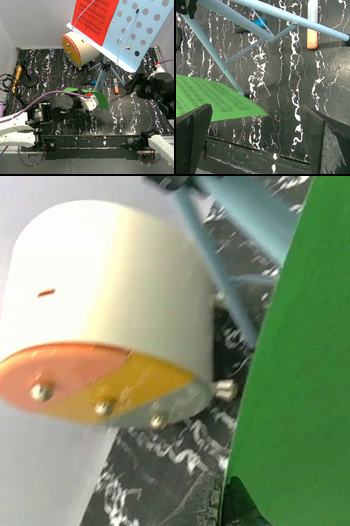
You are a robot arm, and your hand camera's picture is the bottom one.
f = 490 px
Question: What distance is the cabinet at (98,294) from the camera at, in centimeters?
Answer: 46.1 centimeters

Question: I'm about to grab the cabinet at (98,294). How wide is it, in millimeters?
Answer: 221 millimeters

